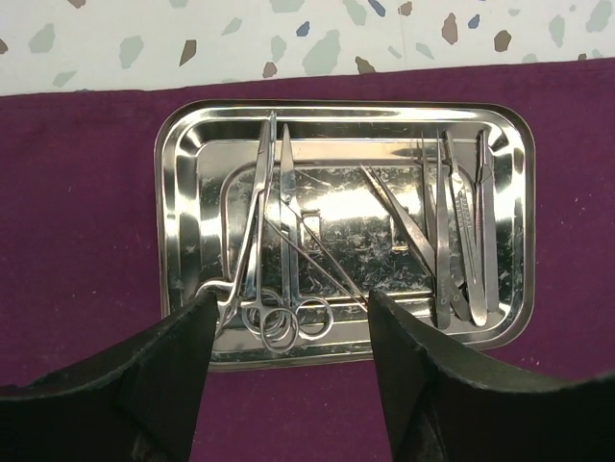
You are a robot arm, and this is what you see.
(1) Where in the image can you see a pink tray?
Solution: pink tray not visible
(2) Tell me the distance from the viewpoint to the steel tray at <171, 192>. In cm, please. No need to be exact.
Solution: 23 cm
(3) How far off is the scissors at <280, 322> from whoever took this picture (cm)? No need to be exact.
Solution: 24 cm
